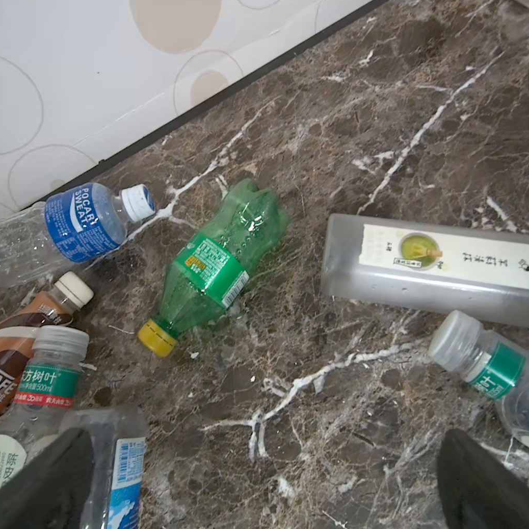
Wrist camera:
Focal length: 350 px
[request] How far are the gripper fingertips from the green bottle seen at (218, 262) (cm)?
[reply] Something like 19.5 cm.
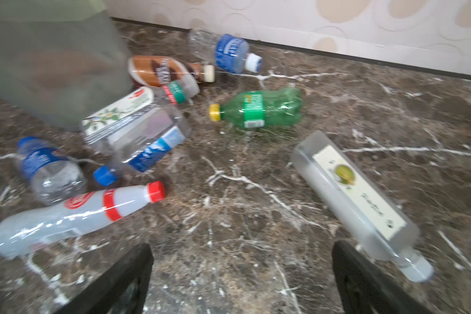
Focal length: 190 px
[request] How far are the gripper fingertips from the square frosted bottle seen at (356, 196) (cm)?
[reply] Something like 20.8 cm.
